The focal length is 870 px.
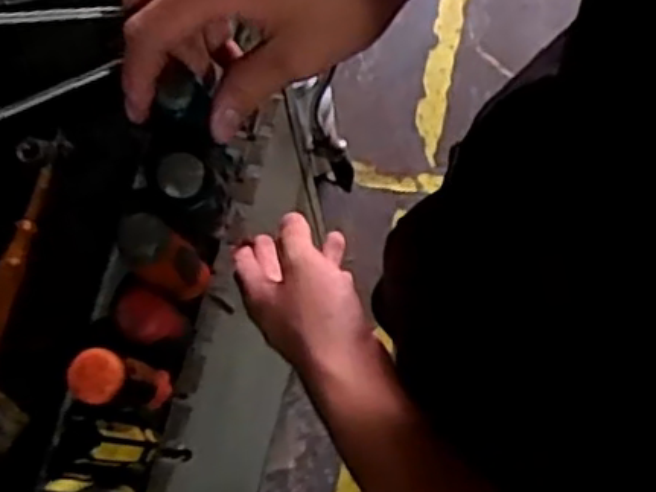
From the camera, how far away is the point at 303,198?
0.886 m

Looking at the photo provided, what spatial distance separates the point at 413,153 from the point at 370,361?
1011 mm

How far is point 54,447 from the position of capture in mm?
388

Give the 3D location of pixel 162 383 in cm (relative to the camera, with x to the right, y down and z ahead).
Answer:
(-8.6, 7.1, 45.3)

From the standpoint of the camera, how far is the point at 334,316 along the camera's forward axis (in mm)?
472

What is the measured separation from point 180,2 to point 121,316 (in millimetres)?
148

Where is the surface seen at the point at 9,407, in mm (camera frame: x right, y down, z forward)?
(-149, 75, 406)

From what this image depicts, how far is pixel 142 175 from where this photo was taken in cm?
41.9

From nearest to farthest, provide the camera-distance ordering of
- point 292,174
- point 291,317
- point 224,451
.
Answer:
point 291,317, point 292,174, point 224,451

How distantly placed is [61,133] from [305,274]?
150 mm

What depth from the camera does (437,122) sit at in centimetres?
145.4

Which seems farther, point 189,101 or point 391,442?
point 391,442

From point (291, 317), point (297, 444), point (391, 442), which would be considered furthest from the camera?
point (297, 444)

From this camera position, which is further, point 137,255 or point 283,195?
point 283,195

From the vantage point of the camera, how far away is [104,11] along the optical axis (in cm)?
43.9

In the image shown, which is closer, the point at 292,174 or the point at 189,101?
the point at 189,101

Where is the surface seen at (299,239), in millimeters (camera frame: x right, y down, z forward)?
(-17, -4, 512)

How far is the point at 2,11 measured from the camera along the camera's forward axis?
1.419 feet

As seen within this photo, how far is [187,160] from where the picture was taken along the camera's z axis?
382 mm

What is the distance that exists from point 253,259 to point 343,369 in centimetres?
14.2

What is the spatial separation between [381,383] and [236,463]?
76.1 centimetres

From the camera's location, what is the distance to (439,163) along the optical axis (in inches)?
57.30

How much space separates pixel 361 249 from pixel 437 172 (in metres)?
0.182
